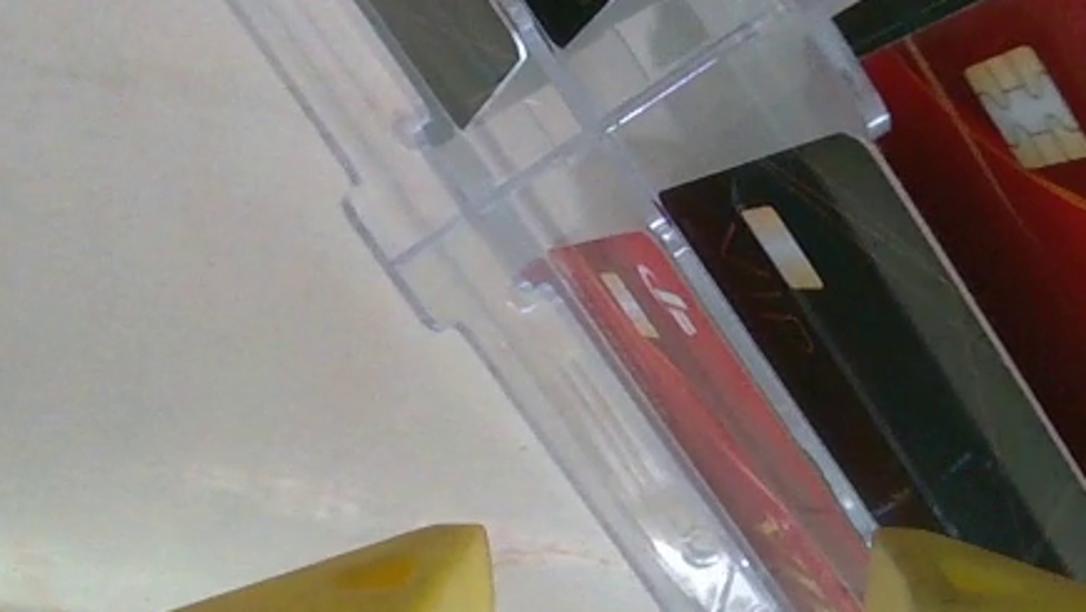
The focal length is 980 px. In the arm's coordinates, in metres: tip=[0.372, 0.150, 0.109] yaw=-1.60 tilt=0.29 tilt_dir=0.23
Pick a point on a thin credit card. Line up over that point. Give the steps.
Thin credit card: pixel (812, 246)
Going straight down, the gripper lands at: (714, 310)
Gap right in the image ≈ 0.012 m
Gap up in the image ≈ 0.028 m
Image right, in the arm's axes = (cos(yaw), sin(yaw)) = (cos(-1.60), sin(-1.60)) = (-0.029, -1.000)
Image up, in the arm's axes = (-sin(yaw), cos(yaw)) = (1.000, -0.029)
Move = gap right * image right + gap up * image up = 0.012 * (-0.029, -1.000) + 0.028 * (1.000, -0.029) = (0.028, -0.013) m
Target = tip + move = (0.372, 0.150) + (0.028, -0.013) = (0.400, 0.137) m
Distance to move = sqrt(0.028^2 + (-0.013)^2) = 0.031 m
Already lined up (within 0.02 m)? 0.031 >= 0.02, so no
